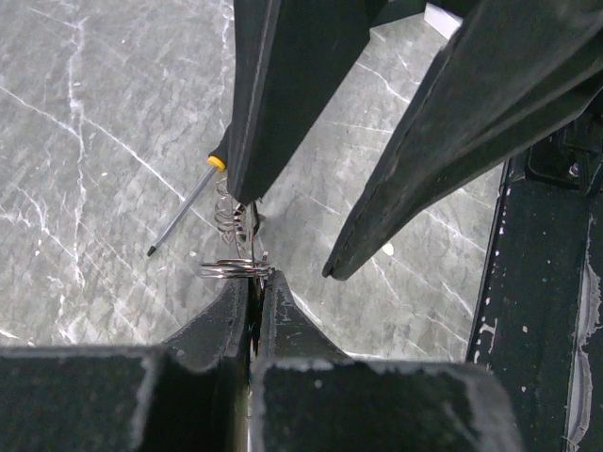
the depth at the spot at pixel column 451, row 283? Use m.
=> 0.32 meters
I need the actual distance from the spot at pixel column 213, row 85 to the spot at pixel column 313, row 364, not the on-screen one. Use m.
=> 0.44 meters
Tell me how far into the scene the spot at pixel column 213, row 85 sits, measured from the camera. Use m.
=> 0.43 meters
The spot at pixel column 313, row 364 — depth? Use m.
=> 0.03 meters
